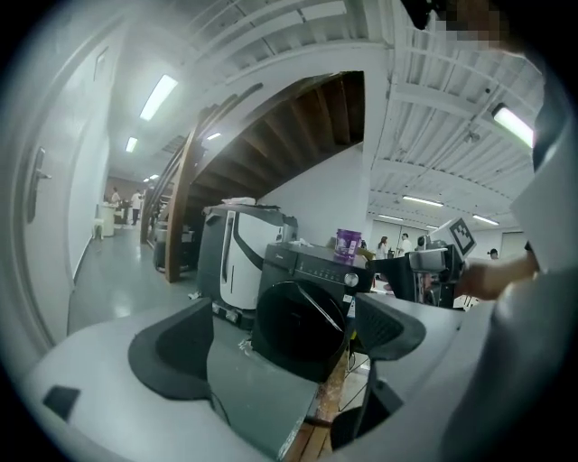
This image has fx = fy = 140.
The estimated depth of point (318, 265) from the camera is 64 centimetres.
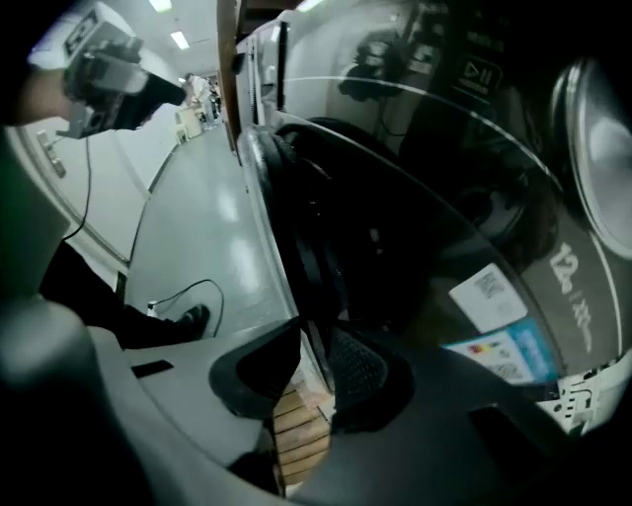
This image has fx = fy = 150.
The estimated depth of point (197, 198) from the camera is 114 centimetres.
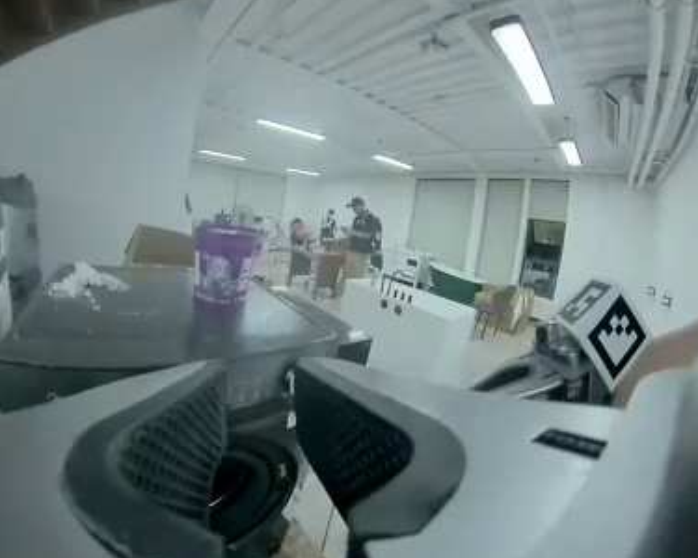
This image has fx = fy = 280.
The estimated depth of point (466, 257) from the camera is 570 centimetres.
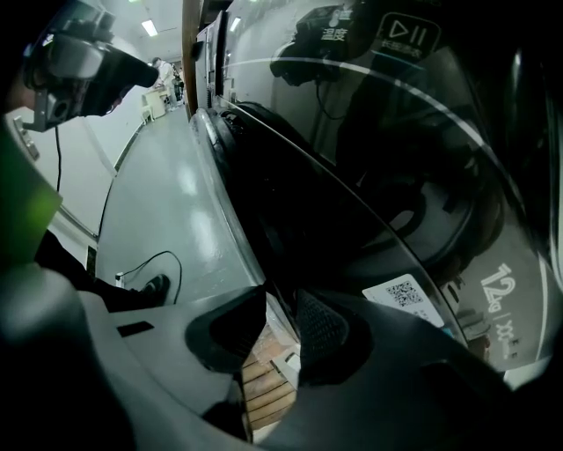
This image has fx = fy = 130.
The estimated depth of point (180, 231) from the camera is 71 centimetres.
